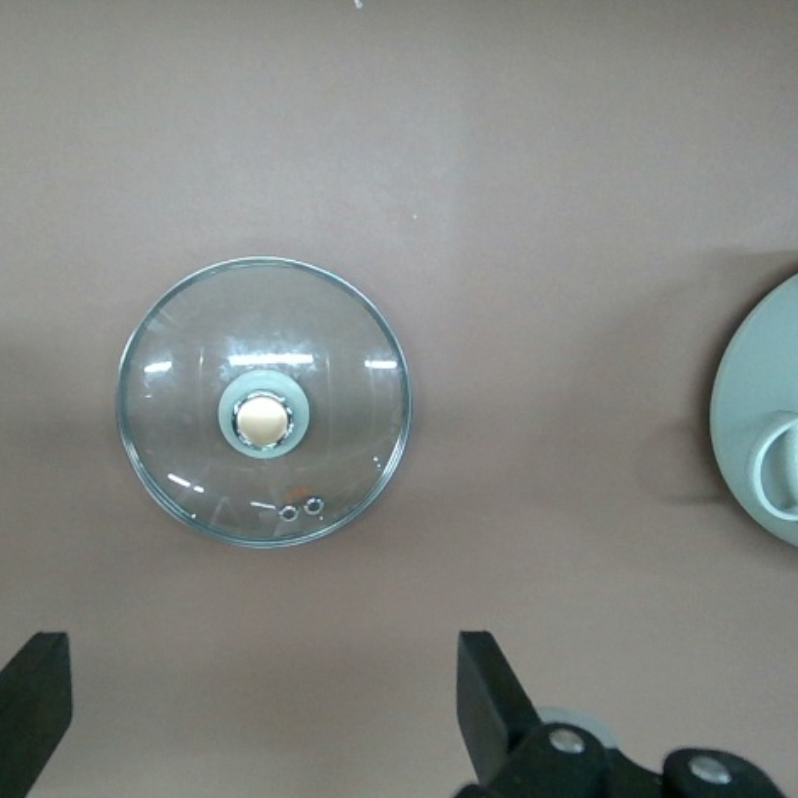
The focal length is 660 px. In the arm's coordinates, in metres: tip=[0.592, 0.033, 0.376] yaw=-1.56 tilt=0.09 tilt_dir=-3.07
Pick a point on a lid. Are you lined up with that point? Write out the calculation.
Lid: pixel (265, 398)
Spot straight below the gripper: (291, 400)
Gap right in the image ≈ -0.018 m
Gap up in the image ≈ 0.004 m
Image right, in the arm's axes = (cos(yaw), sin(yaw)) = (cos(-1.56), sin(-1.56)) = (0.011, -1.000)
Image up, in the arm's axes = (-sin(yaw), cos(yaw)) = (1.000, 0.011)
Move = gap right * image right + gap up * image up = -0.018 * (0.011, -1.000) + 0.004 * (1.000, 0.011) = (0.004, 0.018) m
New position = tip + move = (0.592, 0.033) + (0.004, 0.018) = (0.596, 0.051) m
Length of the move = sqrt(0.004^2 + 0.018^2) = 0.018 m
Lined up (within 0.02 m)? 0.018 < 0.02, so yes
